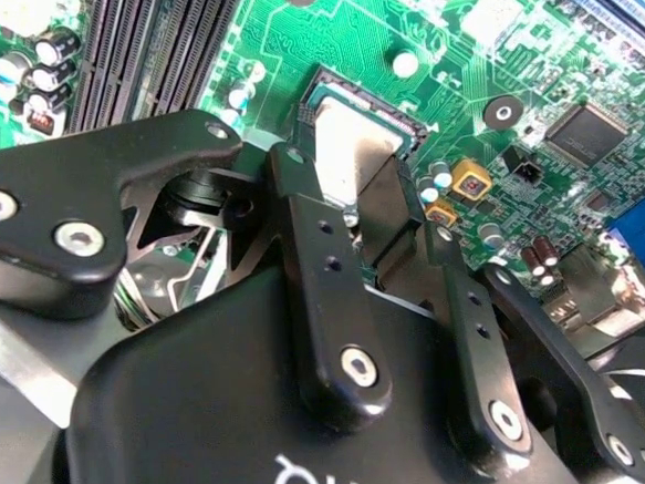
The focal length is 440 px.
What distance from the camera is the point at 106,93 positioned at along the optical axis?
13.8 cm

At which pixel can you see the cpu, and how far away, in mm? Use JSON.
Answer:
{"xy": [354, 137], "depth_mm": 144}

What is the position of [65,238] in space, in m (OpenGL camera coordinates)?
(-0.038, 0.000, -0.064)

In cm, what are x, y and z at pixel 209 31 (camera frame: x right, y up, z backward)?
(-3.3, 6.1, -12.5)

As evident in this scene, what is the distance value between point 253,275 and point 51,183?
0.04 metres

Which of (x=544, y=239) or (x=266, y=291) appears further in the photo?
(x=544, y=239)

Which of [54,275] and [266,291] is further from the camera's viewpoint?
[266,291]

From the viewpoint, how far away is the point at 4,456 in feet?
0.67

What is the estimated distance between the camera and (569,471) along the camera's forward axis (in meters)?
0.08

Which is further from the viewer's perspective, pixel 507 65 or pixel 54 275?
pixel 507 65

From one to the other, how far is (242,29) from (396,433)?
11.7 centimetres

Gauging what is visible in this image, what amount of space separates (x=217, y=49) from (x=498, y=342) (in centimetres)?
10.9

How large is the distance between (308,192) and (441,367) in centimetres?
4.8

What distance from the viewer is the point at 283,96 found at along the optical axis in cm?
14.3

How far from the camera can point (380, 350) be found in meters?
0.07

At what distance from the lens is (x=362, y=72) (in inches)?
5.34

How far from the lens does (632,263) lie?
173mm

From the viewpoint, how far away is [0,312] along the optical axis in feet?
0.20
